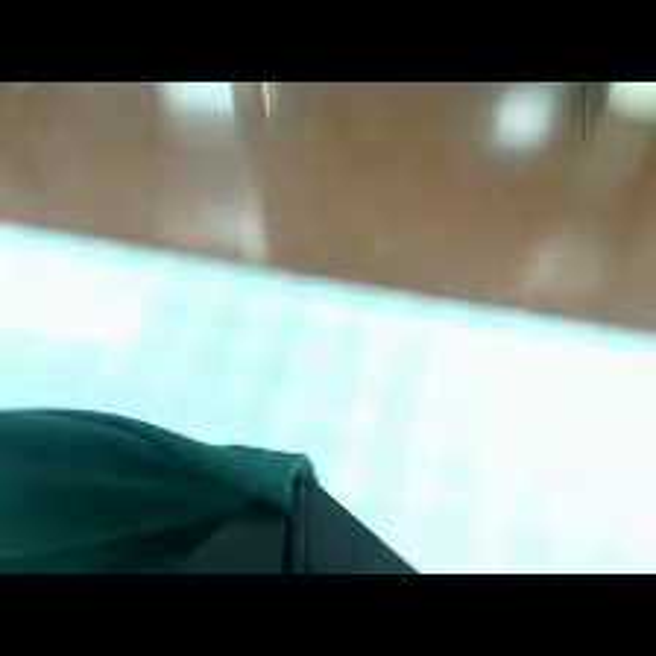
how far away is the surface at <329, 537> from the camera in this shot Around 15.1 cm
